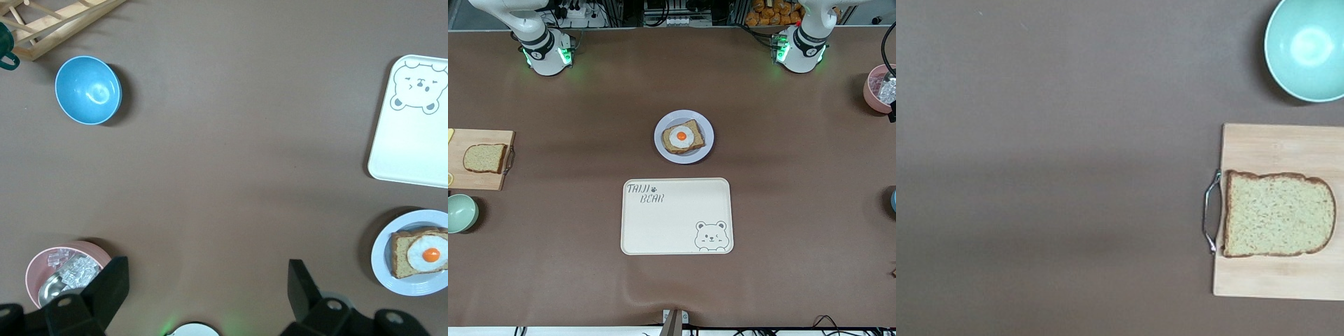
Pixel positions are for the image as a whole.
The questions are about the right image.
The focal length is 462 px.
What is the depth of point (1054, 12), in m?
0.56
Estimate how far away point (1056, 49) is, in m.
0.57
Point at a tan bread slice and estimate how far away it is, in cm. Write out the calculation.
Pixel: (1278, 215)
Opposite edges: (1220, 213), (1334, 213)
Size in pixels = 1334 - 1220 = 114 px
Actual size: about 15.1 cm
Depth = focal length * actual size / size in pixels = 462 * 15.1 / 114 = 61.2 cm
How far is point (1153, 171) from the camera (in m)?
0.61
